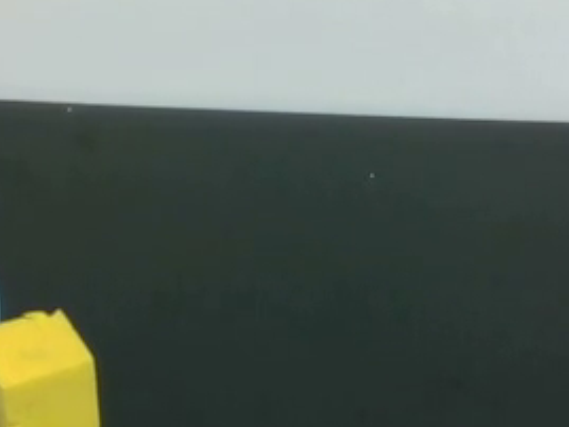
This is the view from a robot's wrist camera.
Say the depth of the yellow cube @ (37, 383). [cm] Estimated at 38 cm.
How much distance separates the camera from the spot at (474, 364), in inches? Approximately 17 in.
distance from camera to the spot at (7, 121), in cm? Somewhere near 55 cm.
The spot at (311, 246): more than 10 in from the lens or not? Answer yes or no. Yes
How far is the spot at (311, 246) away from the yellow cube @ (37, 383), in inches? Best guess: 6 in.
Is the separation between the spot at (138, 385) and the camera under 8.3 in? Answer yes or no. No
